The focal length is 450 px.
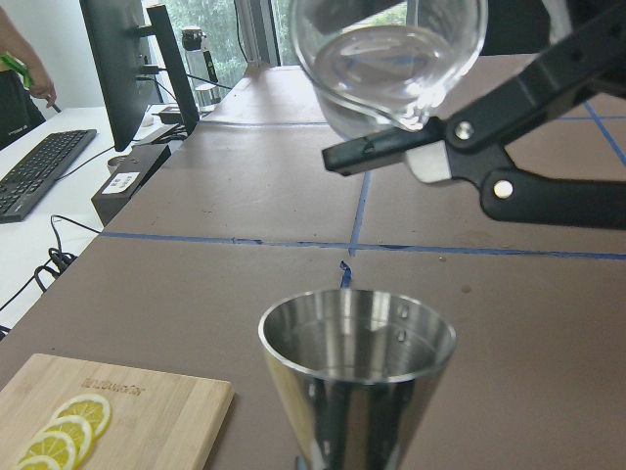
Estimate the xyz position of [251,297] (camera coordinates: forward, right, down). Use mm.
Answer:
(560, -76, 73)

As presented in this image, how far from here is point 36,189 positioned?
40.91 inches

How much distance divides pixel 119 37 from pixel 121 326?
60.3 centimetres

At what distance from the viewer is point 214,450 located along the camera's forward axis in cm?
40.7

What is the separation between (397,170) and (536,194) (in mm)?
644

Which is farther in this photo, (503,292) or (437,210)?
(437,210)

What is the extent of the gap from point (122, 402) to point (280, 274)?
9.21 inches

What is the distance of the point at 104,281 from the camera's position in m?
0.615

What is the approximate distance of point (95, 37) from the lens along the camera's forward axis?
75.7 cm

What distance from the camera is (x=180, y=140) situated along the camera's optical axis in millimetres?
1113

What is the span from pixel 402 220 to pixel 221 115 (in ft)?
1.936

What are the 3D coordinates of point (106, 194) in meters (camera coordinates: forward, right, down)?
(0.883, -0.403, -0.084)

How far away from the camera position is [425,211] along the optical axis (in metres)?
0.663

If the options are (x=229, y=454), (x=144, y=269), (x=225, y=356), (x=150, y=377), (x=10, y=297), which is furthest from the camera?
(x=10, y=297)

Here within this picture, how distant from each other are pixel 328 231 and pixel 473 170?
51.3 cm

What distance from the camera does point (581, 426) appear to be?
387mm

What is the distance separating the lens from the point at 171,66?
1.033 m

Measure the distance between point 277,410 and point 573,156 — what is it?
624mm

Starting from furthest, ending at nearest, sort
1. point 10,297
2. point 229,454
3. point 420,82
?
point 10,297
point 229,454
point 420,82

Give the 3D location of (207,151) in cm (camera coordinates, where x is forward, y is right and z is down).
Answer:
(90.5, -21.0, -17.2)

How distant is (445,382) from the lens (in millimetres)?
436

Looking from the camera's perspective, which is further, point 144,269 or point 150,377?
point 144,269

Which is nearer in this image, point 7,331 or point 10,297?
point 7,331
